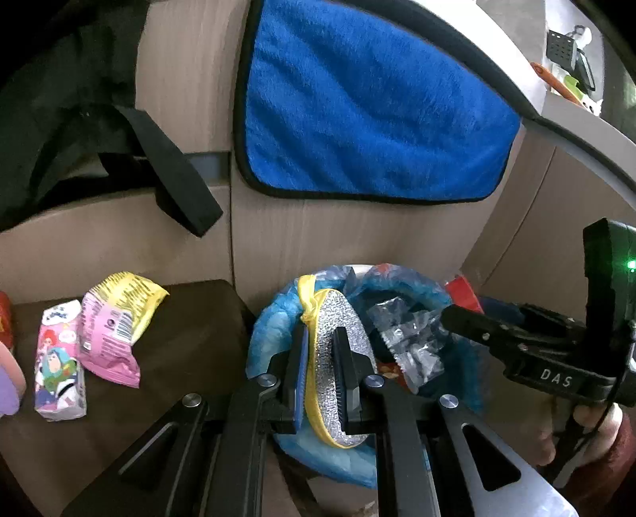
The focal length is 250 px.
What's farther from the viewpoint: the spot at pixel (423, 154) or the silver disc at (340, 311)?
the spot at pixel (423, 154)

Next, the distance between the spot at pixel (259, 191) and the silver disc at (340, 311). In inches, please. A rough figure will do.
4 in

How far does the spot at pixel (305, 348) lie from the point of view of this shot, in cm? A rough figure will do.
10 cm

